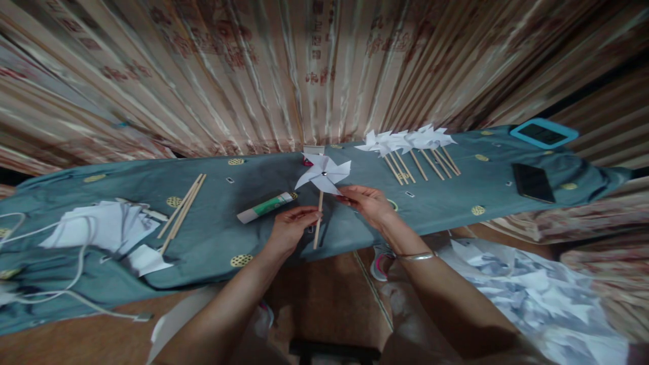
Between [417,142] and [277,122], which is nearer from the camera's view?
[417,142]

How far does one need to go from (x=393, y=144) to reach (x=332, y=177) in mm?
284

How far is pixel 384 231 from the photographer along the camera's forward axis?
0.264 m

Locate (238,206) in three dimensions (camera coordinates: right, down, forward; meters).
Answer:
(-0.180, 0.060, 0.360)

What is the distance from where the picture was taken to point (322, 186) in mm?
298

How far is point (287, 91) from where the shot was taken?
57.2 cm

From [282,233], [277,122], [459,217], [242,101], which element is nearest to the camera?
[282,233]

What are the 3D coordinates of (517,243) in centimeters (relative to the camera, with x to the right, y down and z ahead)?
(103.3, 39.4, 84.9)

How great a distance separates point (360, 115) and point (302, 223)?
2.385 feet

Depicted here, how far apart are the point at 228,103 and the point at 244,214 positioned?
1.919 ft

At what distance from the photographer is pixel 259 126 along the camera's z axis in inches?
27.37

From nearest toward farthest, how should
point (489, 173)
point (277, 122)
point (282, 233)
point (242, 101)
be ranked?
point (282, 233) < point (489, 173) < point (242, 101) < point (277, 122)

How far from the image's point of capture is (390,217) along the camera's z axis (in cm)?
25.7

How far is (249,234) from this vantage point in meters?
0.327

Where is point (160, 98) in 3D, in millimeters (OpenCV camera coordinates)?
(-529, -390, 544)

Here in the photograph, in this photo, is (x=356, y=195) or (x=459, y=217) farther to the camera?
(x=459, y=217)

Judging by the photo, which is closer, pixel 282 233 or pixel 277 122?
pixel 282 233

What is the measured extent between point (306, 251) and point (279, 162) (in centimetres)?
29.0

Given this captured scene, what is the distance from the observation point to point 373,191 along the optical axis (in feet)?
0.969

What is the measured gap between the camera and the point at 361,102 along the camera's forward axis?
68.5cm

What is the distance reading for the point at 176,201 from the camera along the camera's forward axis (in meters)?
0.361

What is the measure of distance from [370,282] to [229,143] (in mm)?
1001

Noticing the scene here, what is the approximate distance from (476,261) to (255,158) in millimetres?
681
